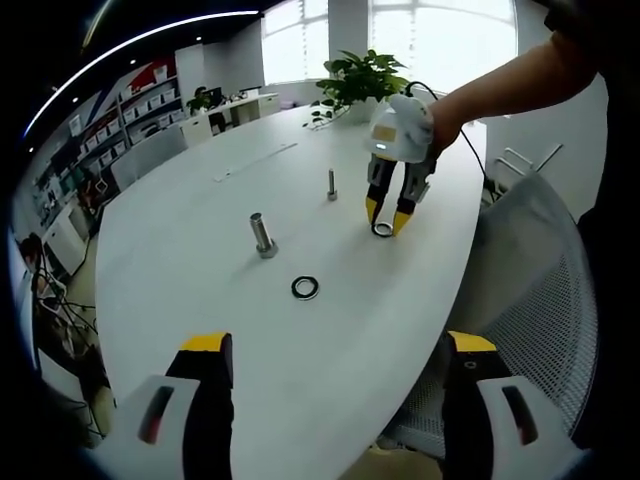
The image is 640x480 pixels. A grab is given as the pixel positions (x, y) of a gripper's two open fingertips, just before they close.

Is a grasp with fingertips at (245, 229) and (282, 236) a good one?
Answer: Yes

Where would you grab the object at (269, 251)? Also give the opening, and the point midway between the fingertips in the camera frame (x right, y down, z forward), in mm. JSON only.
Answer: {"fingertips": [[245, 242], [277, 227]], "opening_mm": 49, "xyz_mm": [-96, -13, 279]}

